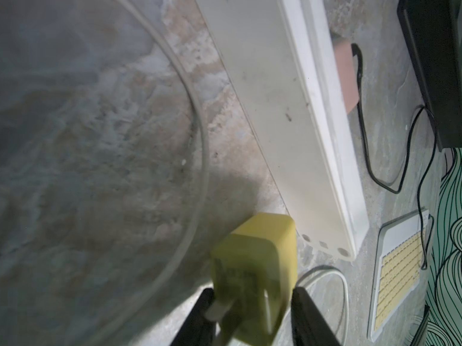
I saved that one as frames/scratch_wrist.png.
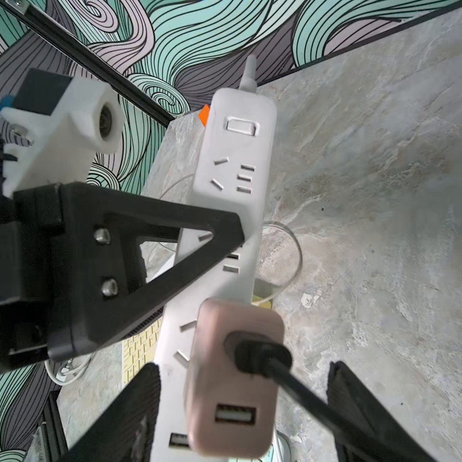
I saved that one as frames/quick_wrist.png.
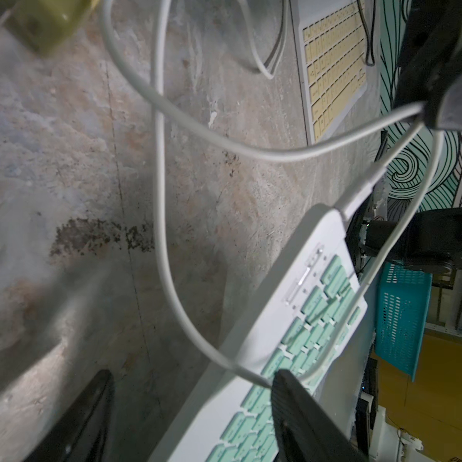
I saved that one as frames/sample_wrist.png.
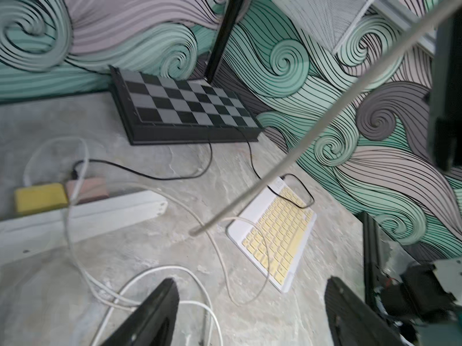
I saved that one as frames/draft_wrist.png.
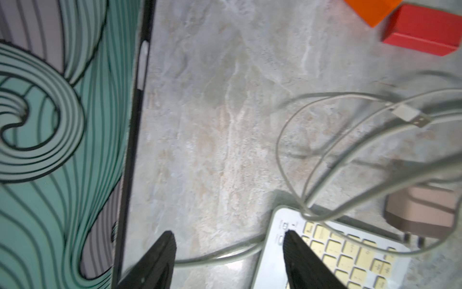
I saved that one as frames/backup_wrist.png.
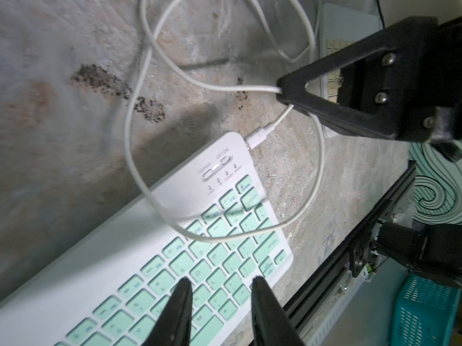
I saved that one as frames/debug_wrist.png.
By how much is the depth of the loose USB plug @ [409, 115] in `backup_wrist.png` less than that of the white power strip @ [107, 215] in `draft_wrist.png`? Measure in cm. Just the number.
6.6

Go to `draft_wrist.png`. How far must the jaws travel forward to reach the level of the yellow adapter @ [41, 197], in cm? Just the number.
13.0

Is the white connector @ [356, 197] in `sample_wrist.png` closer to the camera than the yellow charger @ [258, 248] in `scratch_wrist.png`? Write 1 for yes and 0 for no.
0

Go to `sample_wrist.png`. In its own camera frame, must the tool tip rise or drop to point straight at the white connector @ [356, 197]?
up

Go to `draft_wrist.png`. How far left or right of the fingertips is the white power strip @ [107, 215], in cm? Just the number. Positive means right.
-18.0

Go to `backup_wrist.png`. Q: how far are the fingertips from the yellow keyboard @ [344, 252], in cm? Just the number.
18.2

